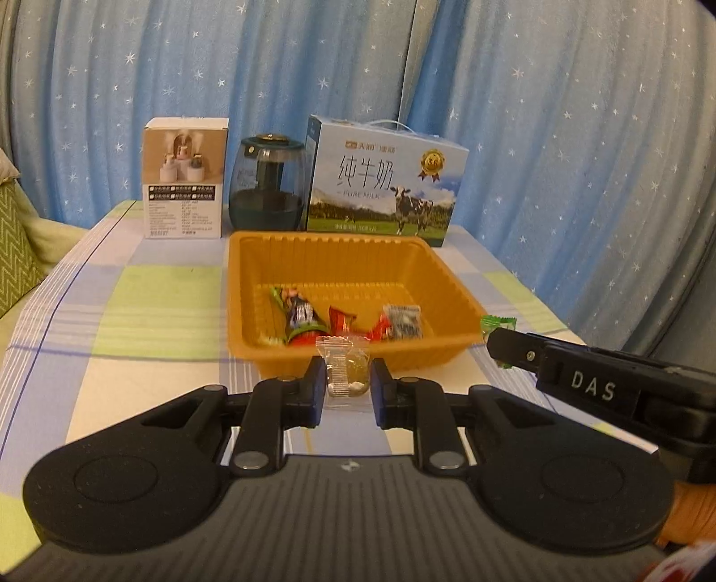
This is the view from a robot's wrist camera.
- which nearer the checked cloth at pixel 147,303 or the blue milk carton box at pixel 385,183: checked cloth
- the green wrapper at pixel 497,323 camera depth (m): 0.195
- front-most of the white product box at pixel 183,180, the point at 345,201: white product box at pixel 183,180
- the orange tray at pixel 452,286 camera distance (m): 0.402
- nearer of the point at 268,57 and the point at 511,248: point at 268,57
- the point at 131,283 camera depth (m): 0.376
- distance camera to the point at 551,207 (m): 0.771
